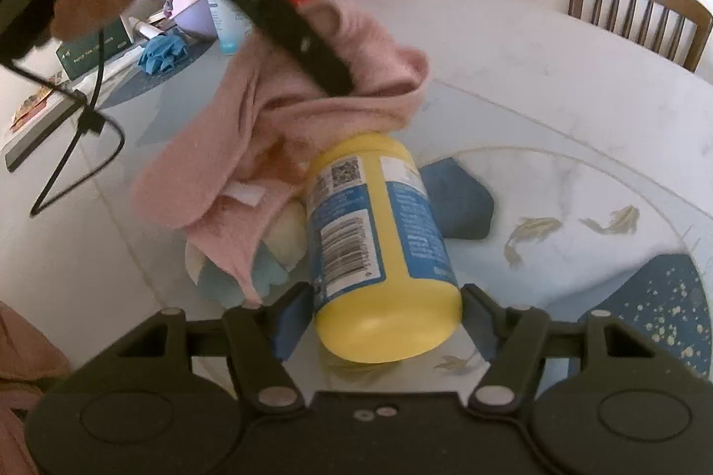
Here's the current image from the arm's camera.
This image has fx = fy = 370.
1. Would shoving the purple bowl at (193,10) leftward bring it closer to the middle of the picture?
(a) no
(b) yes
a
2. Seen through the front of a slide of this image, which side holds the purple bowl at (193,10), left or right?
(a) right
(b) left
b
